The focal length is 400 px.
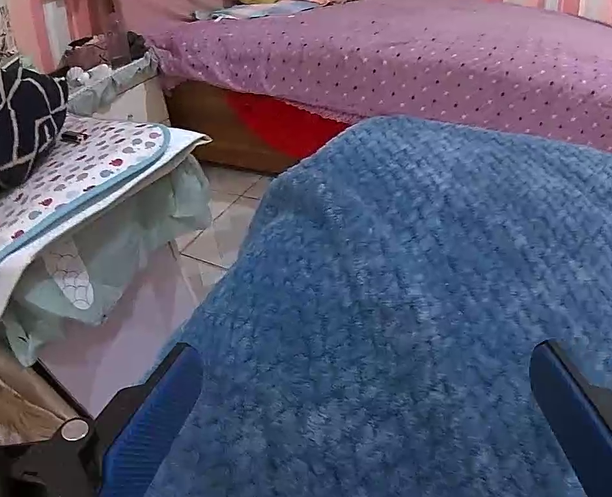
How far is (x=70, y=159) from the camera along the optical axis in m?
0.505

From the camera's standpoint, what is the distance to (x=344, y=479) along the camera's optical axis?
14.5cm

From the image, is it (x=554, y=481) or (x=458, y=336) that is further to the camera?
(x=458, y=336)

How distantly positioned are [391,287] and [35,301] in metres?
0.404

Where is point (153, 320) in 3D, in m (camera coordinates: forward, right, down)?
(0.723, -0.292, 0.136)

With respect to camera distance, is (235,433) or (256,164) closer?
(235,433)

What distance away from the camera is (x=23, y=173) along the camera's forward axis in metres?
0.456

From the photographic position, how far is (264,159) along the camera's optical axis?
1254 millimetres

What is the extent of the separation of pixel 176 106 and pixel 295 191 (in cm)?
115.0

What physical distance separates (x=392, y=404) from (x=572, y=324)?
11.0 cm

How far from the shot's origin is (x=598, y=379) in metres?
0.155

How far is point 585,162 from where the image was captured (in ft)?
0.943

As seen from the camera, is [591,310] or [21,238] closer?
[591,310]

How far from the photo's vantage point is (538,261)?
22.0 cm

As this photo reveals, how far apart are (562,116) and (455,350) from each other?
0.778m

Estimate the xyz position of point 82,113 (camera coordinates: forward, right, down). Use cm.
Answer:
(94.5, -63.0, -35.8)

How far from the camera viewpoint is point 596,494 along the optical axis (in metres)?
0.055

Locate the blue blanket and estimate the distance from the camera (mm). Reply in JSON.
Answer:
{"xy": [397, 276], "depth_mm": 223}
